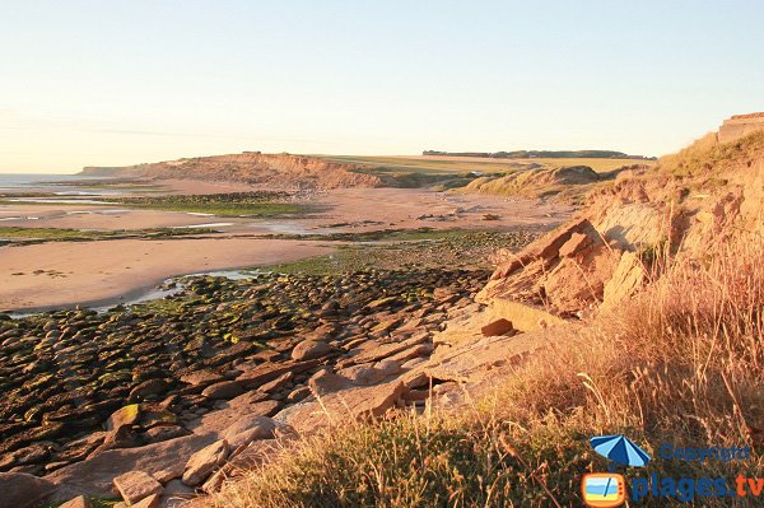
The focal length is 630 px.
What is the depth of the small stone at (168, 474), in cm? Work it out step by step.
Opposite edges: (155, 479), (184, 464)
Actual size ≈ 27.9 cm
Size in the image = √((184 - 155)² + (479 - 464)²) = 33 px
Distance from the camera = focal length · actual size / size in the image = 630 · 27.9 / 33 = 532.6 cm
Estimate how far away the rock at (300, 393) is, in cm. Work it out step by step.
Opposite edges: (286, 401), (311, 391)
Actual size ≈ 35.8 cm
Size in the image = √((311 - 286)² + (401 - 391)²) = 27 px
Distance from the camera = focal length · actual size / size in the image = 630 · 35.8 / 27 = 835.3 cm
